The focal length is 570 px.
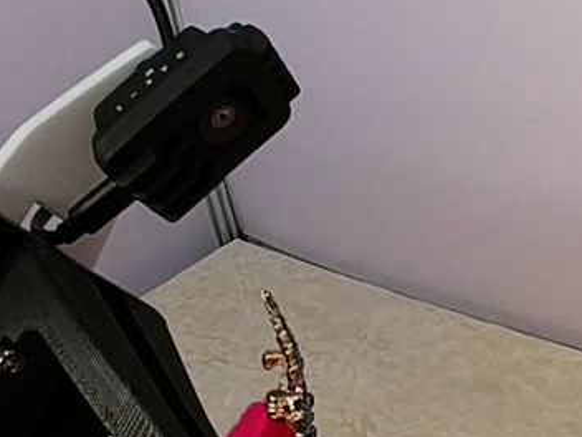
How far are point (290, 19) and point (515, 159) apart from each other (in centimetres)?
32.9

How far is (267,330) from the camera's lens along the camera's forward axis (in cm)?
72.3

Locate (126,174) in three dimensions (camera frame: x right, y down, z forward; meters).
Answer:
(-0.041, -0.011, 0.136)

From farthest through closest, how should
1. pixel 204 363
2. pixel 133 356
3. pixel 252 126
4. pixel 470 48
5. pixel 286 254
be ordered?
pixel 286 254, pixel 204 363, pixel 470 48, pixel 252 126, pixel 133 356

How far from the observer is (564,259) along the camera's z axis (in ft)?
1.81

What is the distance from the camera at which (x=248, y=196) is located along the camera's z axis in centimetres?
92.6

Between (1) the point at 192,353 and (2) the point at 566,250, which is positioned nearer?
(2) the point at 566,250

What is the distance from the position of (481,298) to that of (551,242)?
134 mm

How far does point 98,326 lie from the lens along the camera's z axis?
114mm

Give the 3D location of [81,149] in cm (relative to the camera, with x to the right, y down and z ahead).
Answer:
(-5.7, -1.8, 14.6)

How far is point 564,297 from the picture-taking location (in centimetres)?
56.9

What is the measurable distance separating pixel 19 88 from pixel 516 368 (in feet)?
2.35

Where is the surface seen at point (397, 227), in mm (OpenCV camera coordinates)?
(136, 12, 712)

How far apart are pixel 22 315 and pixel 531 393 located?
0.54 metres

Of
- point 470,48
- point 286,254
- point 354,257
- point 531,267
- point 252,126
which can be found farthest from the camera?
point 286,254

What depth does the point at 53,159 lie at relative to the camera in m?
0.14

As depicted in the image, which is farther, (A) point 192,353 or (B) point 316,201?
(B) point 316,201

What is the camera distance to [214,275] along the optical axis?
0.88 m

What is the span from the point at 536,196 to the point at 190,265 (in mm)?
612

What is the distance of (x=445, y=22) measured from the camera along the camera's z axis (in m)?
0.53

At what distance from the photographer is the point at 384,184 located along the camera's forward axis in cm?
69.7

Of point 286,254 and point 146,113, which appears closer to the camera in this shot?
point 146,113

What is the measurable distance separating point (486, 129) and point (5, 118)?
0.61m
